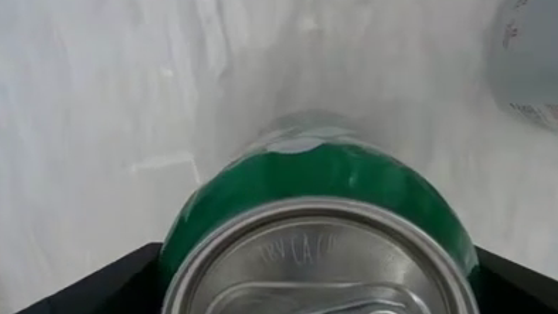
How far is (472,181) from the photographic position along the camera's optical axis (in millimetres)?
177

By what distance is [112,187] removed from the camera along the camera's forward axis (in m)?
0.19

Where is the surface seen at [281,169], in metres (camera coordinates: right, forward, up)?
(0.000, 0.084, -0.002)

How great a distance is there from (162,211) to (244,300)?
11.8 centimetres

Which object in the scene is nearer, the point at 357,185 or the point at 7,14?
the point at 357,185

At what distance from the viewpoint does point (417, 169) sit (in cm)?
17.6

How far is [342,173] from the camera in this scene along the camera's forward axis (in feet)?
0.27

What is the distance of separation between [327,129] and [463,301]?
0.324 feet

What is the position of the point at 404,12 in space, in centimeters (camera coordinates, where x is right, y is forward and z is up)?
(4.5, 17.0, 5.2)

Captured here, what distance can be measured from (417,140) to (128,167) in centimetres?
11.6

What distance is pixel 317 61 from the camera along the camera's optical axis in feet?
0.57

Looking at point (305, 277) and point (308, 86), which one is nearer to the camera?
point (305, 277)

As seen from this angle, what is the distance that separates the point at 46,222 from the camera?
195mm

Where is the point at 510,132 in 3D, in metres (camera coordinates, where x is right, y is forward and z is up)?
(0.086, 0.174, 0.009)

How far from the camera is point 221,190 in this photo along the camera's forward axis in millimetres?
86

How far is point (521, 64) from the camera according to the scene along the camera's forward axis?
14.0 centimetres

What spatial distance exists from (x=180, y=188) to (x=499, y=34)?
12.9cm

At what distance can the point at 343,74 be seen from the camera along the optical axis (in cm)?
17.5

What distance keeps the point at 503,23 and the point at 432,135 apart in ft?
0.14

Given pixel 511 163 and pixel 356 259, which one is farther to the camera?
pixel 511 163

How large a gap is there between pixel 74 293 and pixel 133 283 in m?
0.01
